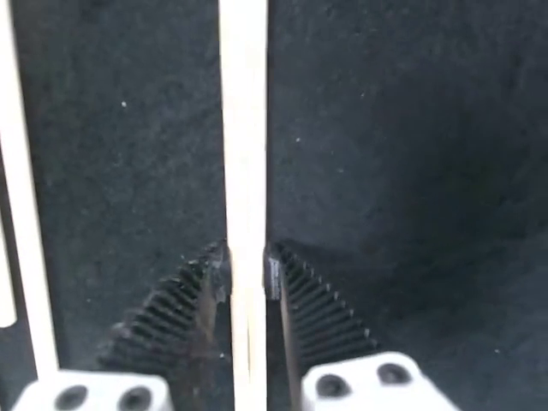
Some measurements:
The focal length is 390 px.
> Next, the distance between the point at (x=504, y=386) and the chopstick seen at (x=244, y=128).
Between the point at (x=504, y=386) and the chopstick seen at (x=244, y=128), the distance is 136 mm.
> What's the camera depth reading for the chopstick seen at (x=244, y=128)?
Measured from the camera, the chopstick seen at (x=244, y=128) is 106 mm away.
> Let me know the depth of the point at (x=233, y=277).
The point at (x=233, y=277) lies at roughly 118 mm from the camera.
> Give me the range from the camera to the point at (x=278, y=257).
The range from the camera to the point at (x=278, y=257) is 113 mm.
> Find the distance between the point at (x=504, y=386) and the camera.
The point at (x=504, y=386) has a depth from the camera of 145 mm.
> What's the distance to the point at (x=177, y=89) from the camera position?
Relative to the camera, the point at (x=177, y=89) sits at a depth of 101 mm.
